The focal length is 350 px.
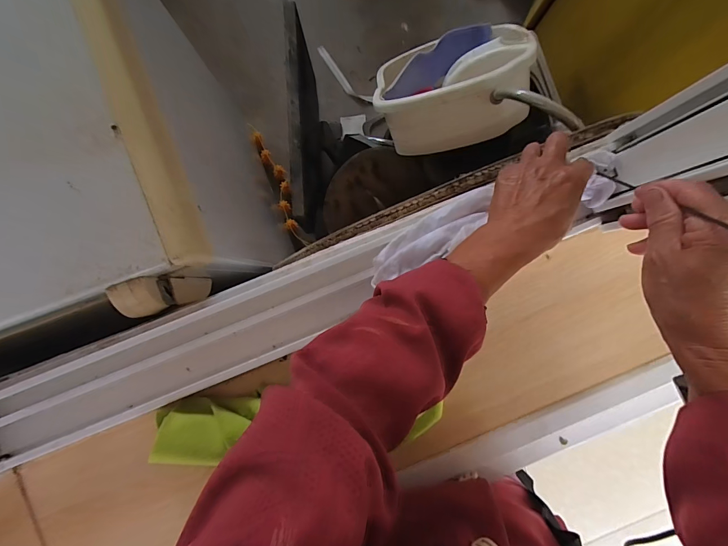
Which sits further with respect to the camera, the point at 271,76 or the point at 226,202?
the point at 271,76

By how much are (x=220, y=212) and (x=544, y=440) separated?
2.028 ft

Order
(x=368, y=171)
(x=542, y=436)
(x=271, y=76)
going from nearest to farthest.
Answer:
1. (x=542, y=436)
2. (x=368, y=171)
3. (x=271, y=76)

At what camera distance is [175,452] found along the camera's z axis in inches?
13.69

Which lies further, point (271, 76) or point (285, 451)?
point (271, 76)

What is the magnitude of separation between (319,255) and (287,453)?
0.249 m

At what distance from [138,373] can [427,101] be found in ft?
2.357

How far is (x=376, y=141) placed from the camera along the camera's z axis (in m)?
1.071

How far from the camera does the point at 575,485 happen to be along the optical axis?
1.113 m

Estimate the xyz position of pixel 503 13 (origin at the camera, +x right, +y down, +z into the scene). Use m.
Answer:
(0.472, -0.878, 1.191)

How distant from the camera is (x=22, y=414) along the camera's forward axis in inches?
14.30

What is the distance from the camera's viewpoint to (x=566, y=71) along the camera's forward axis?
1005mm

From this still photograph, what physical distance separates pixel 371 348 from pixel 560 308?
0.925 feet

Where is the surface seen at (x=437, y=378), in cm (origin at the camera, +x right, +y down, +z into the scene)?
(5.1, 7.2, 24.3)

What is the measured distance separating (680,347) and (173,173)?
1.583ft

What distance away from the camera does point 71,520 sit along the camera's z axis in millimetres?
392

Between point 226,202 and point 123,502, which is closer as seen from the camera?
point 123,502

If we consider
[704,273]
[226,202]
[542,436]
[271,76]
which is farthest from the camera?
[271,76]

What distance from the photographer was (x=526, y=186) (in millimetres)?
313

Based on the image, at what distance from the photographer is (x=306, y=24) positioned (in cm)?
123.7

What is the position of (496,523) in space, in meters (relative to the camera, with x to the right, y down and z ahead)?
(0.116, 0.218, 0.307)

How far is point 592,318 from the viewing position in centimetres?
40.1

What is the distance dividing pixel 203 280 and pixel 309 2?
3.922 ft
